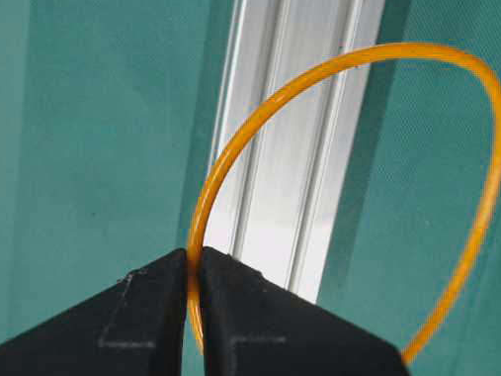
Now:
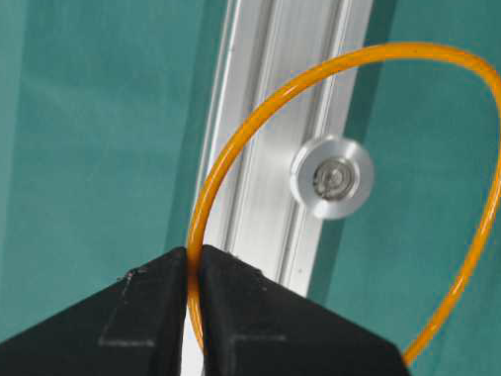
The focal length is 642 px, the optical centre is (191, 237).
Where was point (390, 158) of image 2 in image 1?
out of view
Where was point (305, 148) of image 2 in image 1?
out of view
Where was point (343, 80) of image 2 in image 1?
out of view
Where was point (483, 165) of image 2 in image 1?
out of view
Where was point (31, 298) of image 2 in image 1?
[57, 110]
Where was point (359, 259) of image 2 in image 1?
[419, 72]
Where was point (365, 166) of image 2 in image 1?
out of view
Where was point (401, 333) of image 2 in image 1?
[465, 163]
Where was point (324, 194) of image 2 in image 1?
out of view
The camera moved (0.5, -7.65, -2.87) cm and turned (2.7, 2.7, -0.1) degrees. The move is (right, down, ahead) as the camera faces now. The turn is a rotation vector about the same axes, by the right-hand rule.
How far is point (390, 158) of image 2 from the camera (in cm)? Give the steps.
Same point in image 1: out of view, so can't triangulate
Depth ≈ 33.2 cm
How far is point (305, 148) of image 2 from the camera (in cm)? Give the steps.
Same point in image 1: out of view, so can't triangulate
Depth ≈ 26.0 cm
